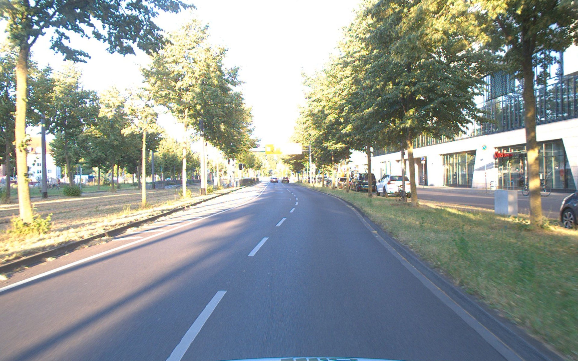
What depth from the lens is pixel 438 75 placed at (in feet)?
64.8

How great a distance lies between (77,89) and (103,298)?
3787 centimetres

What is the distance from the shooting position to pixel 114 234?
1249 cm

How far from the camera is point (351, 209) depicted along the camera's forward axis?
22065 millimetres

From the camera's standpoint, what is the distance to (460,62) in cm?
2049

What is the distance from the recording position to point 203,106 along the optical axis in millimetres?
30315

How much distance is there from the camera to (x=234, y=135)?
41.9 m

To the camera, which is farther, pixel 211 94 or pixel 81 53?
pixel 211 94

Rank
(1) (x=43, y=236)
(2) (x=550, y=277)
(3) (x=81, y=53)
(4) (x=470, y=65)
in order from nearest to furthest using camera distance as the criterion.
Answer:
(2) (x=550, y=277) → (1) (x=43, y=236) → (3) (x=81, y=53) → (4) (x=470, y=65)

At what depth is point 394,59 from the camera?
9999 millimetres

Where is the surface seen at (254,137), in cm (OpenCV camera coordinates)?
(-500, -485, 6144)

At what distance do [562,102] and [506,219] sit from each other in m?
23.6

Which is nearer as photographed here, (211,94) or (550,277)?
(550,277)

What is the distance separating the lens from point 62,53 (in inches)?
460

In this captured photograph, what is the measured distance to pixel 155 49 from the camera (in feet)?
41.5

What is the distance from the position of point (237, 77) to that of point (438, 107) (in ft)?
55.7

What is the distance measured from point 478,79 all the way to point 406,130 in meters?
4.66

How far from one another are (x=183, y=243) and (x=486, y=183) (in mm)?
38868

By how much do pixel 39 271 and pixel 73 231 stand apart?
384cm

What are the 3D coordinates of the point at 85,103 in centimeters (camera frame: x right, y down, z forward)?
(-1778, -606, 4149)

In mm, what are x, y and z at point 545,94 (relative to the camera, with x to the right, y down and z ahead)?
(18089, -5671, 34857)

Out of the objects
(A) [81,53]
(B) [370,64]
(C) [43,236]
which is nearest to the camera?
(C) [43,236]

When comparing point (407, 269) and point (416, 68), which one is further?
point (416, 68)
